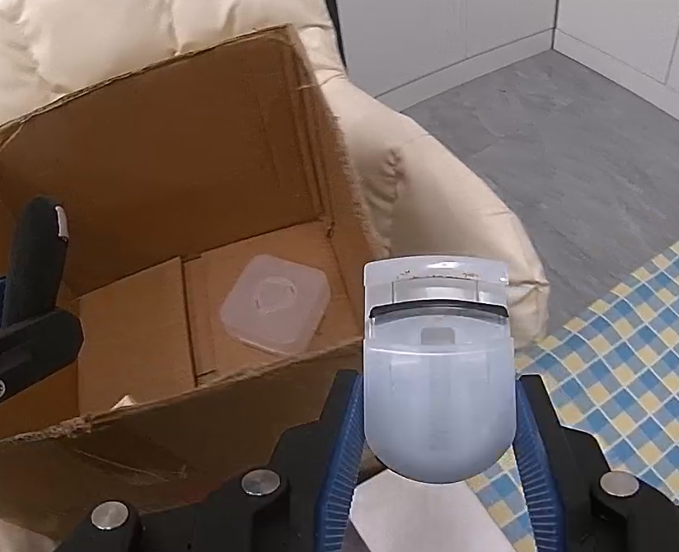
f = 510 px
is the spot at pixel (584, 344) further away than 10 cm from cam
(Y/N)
Y
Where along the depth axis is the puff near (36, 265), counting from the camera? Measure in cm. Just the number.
14.0
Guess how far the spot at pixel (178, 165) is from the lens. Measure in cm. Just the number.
42.4
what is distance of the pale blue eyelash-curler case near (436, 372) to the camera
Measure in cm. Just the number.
11.4
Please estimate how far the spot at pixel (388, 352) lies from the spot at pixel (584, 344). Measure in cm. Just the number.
28.5
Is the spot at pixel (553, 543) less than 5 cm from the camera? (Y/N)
N
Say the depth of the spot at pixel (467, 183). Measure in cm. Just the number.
36.7
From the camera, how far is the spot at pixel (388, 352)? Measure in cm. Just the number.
11.9
